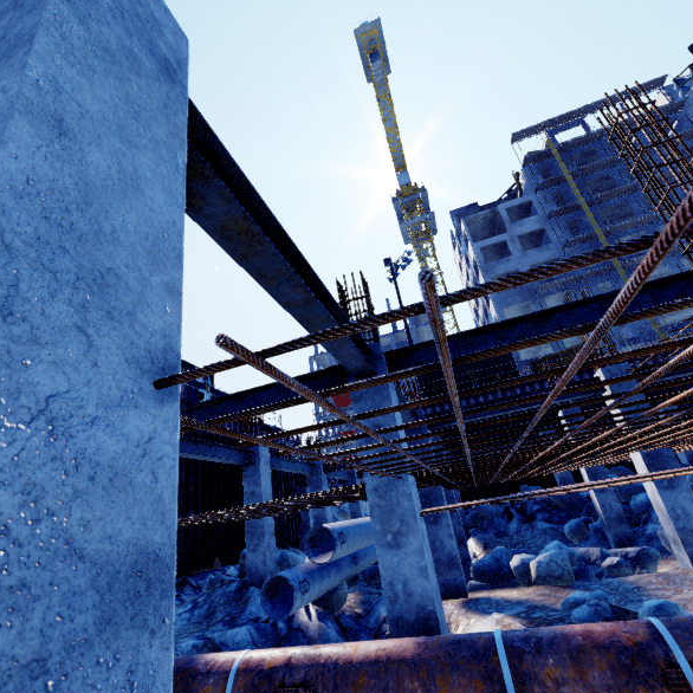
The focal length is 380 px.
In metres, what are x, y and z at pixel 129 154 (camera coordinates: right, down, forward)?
(-0.74, -0.65, 1.28)

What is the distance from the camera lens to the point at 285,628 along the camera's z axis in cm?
784

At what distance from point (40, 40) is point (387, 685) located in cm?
469

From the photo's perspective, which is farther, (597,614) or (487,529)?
(487,529)

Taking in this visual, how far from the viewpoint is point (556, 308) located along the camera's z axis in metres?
5.41

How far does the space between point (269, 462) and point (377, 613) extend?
5.09m

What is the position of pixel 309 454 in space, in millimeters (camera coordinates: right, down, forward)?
(-229, 658, 2294)

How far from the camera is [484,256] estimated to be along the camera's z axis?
45.4m

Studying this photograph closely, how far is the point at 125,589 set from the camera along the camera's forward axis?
0.85 m

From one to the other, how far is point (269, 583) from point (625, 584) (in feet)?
22.5

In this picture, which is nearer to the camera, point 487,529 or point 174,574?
point 174,574

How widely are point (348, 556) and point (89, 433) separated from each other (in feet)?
32.9

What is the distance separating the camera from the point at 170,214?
1.41m

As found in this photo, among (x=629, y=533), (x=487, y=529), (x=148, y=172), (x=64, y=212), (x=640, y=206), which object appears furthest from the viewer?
(x=640, y=206)

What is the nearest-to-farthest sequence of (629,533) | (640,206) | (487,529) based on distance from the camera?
1. (629,533)
2. (487,529)
3. (640,206)

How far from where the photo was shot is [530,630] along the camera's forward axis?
3445mm

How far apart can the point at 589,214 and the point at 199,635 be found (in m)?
44.6

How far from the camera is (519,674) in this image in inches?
124

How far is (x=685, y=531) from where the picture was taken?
783 centimetres

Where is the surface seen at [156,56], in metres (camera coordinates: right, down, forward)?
(-0.83, -1.26, 1.63)

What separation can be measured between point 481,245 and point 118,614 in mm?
46526

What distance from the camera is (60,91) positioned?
106 cm

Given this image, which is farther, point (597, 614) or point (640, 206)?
point (640, 206)
